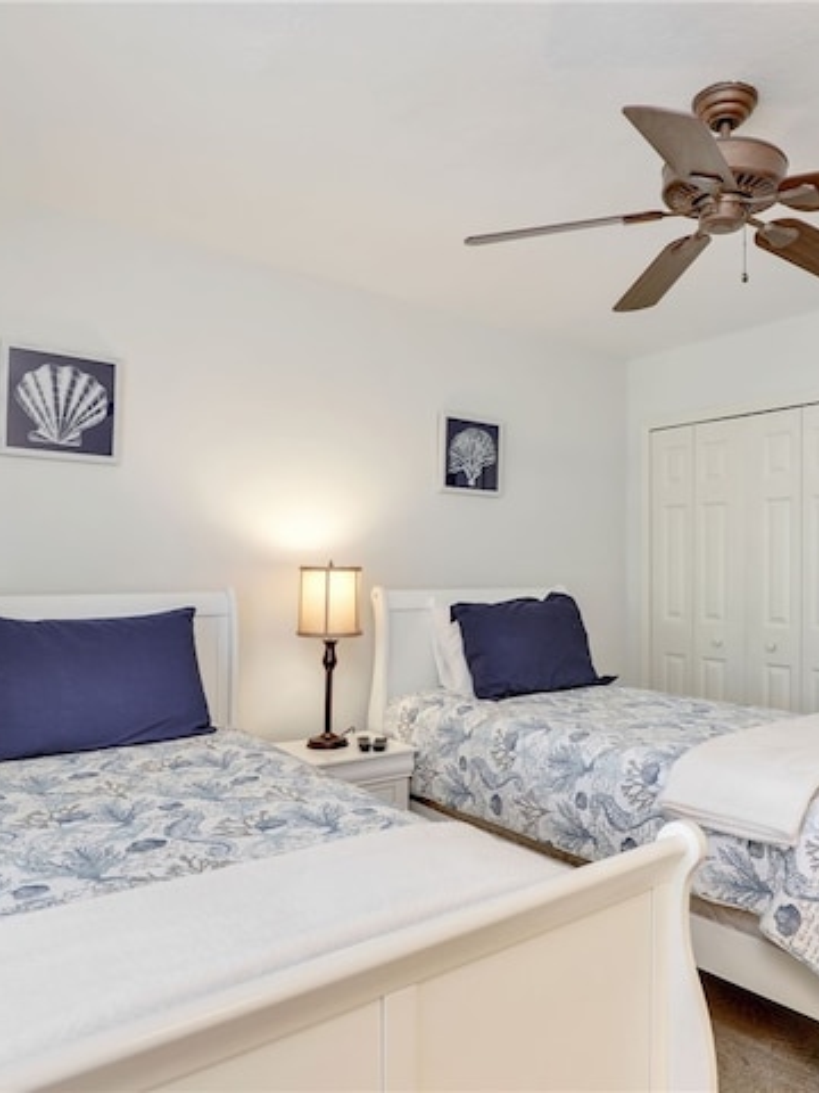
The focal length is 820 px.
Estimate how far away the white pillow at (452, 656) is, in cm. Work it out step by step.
Edge pixels: (437, 603), (460, 695)
True span ≈ 39.0 cm
Span in pixels = √((460 − 437)² + (695 − 603)²) = 95 px
Depth = focal length × true span ÷ span in pixels = 820 × 39.0 ÷ 95 = 336.6 cm
